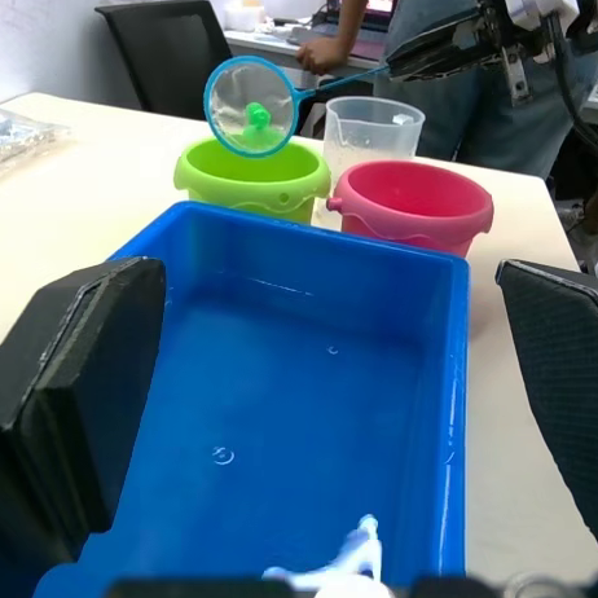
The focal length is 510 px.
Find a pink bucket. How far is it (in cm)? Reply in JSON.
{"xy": [422, 205], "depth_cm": 40.6}
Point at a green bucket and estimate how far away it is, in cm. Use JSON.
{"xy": [281, 184], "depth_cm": 34.5}
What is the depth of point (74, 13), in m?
0.844
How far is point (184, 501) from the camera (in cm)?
23.0
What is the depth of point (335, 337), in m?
0.343
